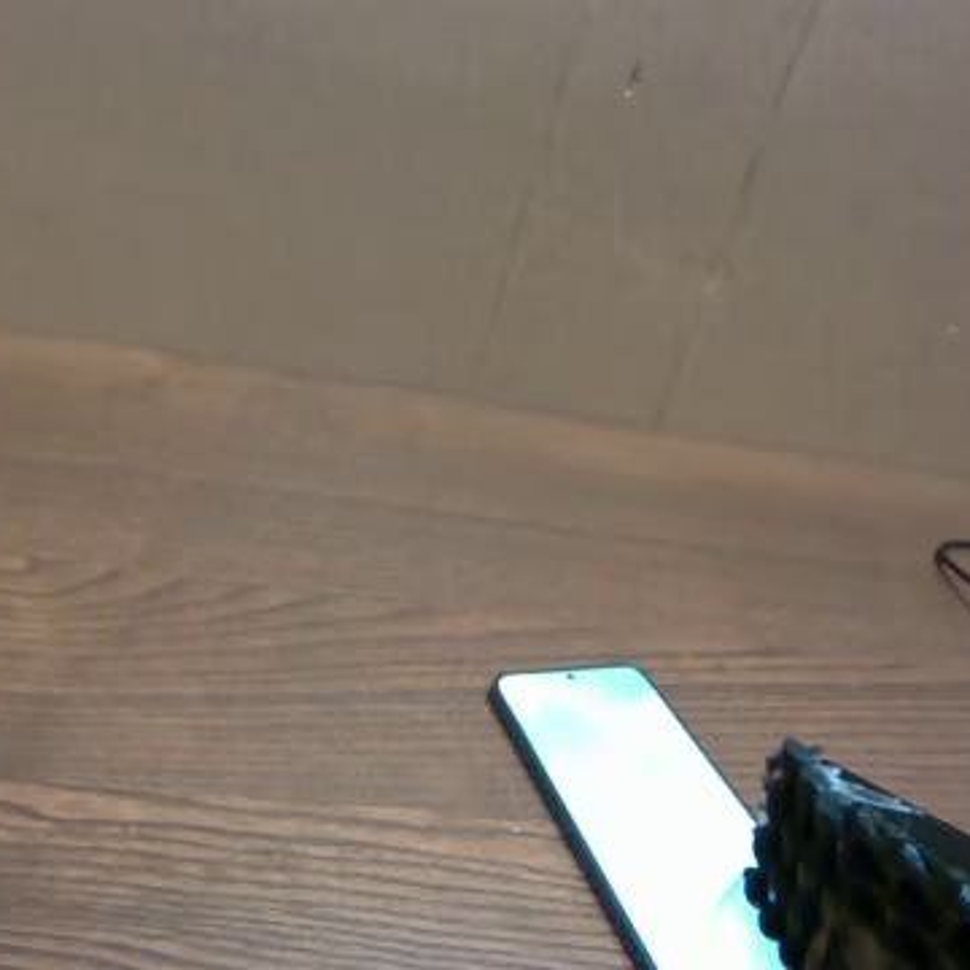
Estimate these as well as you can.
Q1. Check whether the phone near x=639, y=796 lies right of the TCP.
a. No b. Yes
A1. b.

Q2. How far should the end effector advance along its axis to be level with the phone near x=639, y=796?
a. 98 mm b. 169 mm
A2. b.

